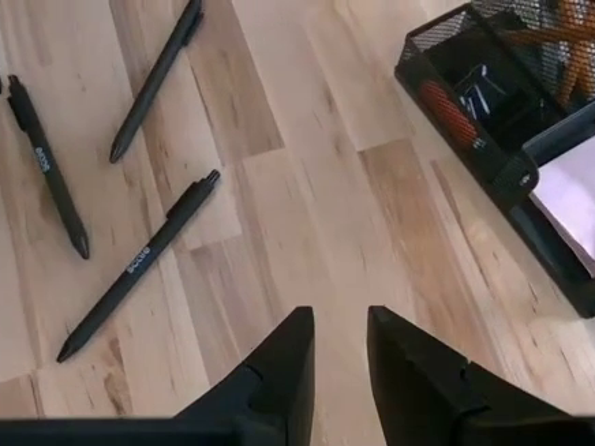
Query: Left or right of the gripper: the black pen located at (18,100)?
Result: left
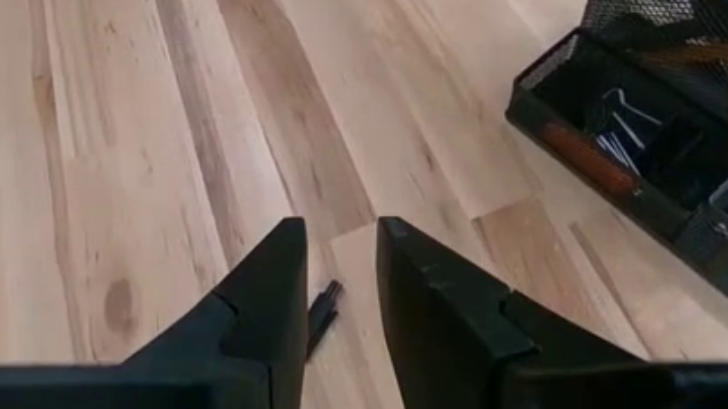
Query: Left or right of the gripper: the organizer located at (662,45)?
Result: right
